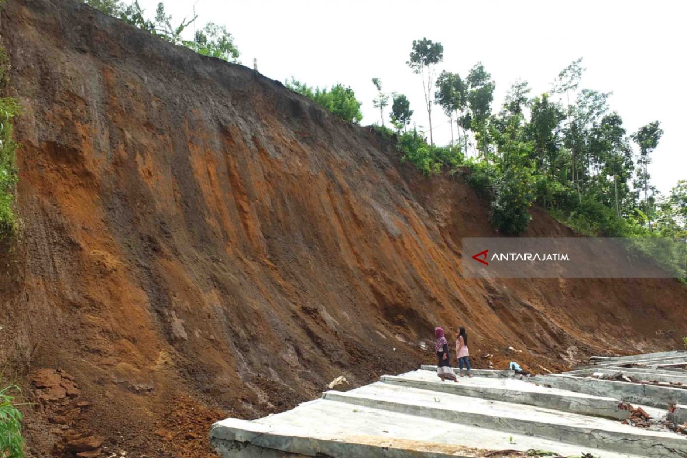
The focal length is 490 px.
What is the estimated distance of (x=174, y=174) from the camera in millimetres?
10773

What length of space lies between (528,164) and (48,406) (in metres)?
27.3

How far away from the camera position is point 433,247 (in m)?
17.1

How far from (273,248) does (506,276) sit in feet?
37.5

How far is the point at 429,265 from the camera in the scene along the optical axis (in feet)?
50.5

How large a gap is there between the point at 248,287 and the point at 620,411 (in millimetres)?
6539

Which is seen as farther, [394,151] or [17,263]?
[394,151]

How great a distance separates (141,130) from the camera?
10781mm

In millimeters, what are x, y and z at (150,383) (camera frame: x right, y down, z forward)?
(-2522, 2021, 6441)

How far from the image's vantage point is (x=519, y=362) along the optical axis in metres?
12.7

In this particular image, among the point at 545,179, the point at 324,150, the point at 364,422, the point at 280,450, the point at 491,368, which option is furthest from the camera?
the point at 545,179

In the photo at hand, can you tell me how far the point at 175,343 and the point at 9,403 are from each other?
370cm

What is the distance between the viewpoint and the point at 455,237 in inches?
794

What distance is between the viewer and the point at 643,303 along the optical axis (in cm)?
2284

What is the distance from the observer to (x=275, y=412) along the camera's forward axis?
693cm

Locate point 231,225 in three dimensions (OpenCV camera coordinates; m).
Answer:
(-2.52, -0.07, 11.12)

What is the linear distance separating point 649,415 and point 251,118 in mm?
12058

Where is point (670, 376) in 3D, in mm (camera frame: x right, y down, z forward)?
(5104, 2304, 7711)

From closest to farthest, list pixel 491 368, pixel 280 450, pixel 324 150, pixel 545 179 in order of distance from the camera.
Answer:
pixel 280 450 < pixel 491 368 < pixel 324 150 < pixel 545 179

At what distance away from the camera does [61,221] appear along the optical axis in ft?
25.9

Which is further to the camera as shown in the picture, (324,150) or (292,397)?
(324,150)

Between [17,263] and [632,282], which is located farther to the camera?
[632,282]

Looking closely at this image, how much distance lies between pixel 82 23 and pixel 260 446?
11156mm
